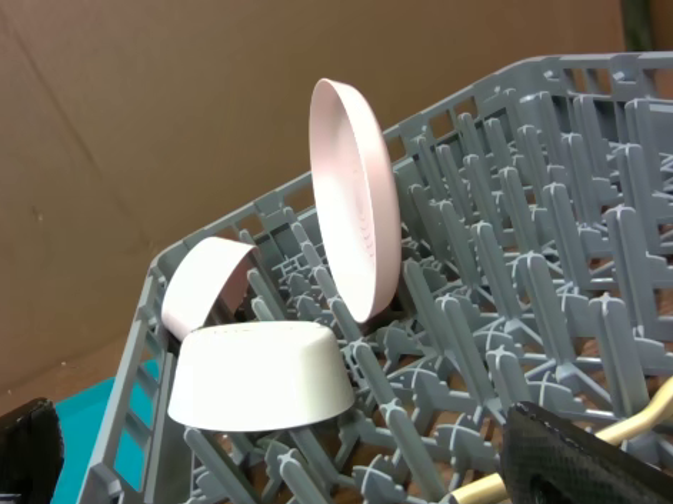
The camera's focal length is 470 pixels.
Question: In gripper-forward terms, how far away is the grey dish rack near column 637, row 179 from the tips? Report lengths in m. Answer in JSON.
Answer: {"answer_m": 0.249}

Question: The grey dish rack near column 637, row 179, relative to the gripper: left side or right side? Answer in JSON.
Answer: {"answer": "right"}

